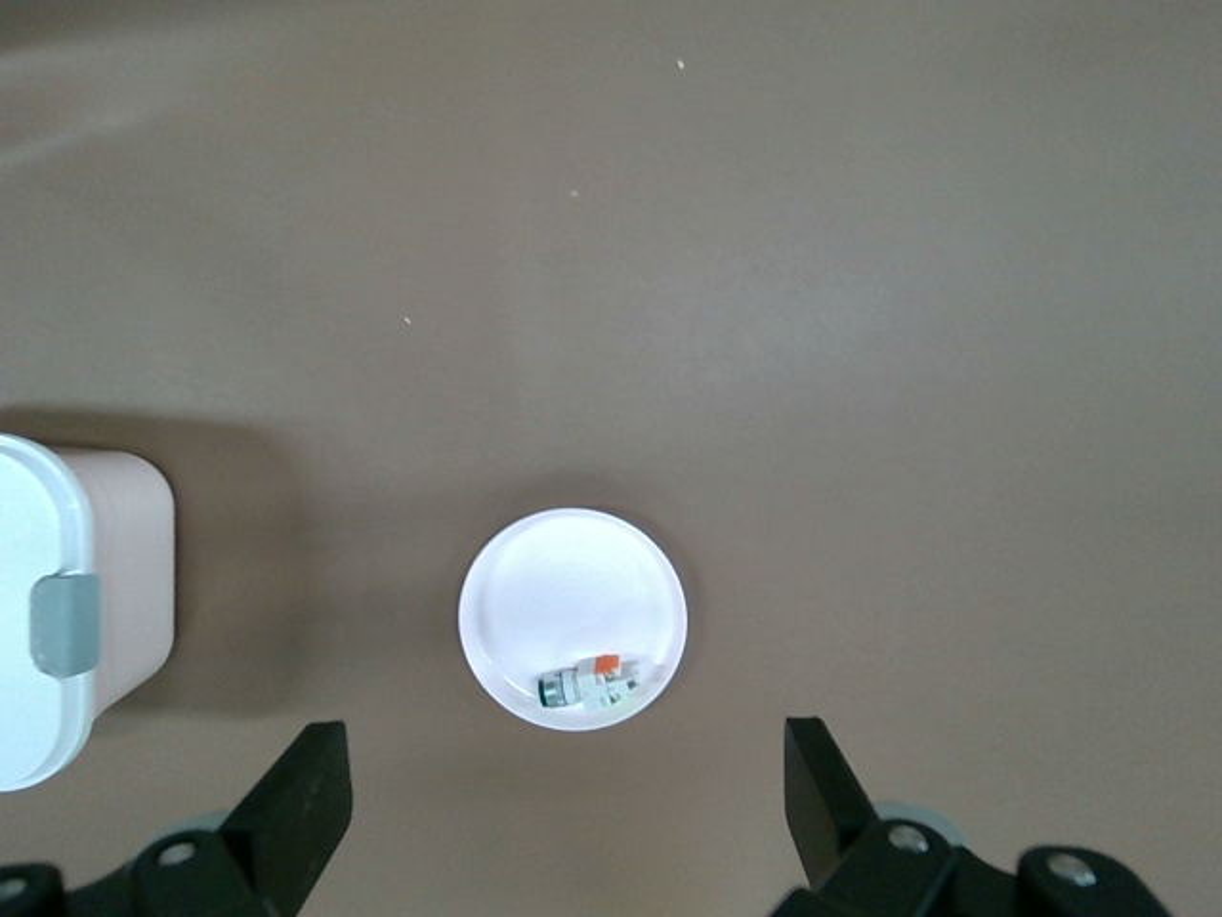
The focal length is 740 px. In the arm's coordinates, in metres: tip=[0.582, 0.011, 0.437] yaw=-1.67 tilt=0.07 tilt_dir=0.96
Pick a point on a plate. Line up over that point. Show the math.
Plate: at (569, 587)
Going straight down, the gripper lands at: (631, 491)
Error right in the picture ≈ -0.051 m
Error up in the picture ≈ -0.077 m
Picture right, in the arm's axes = (cos(yaw), sin(yaw)) = (cos(-1.67), sin(-1.67)) = (-0.099, -0.995)
Picture up, in the arm's axes = (-sin(yaw), cos(yaw)) = (0.995, -0.099)
Move = error right × picture right + error up × picture up = -0.051 × (-0.099, -0.995) + (-0.077) × (0.995, -0.099) = (-0.072, 0.058) m
Goal = tip + move = (0.582, 0.011) + (-0.072, 0.058) = (0.510, 0.069) m
Length of the move = √((-0.072)² + 0.058²) = 0.092 m
Lined up already (within 0.02 m)? 0.092 ≥ 0.02, so no
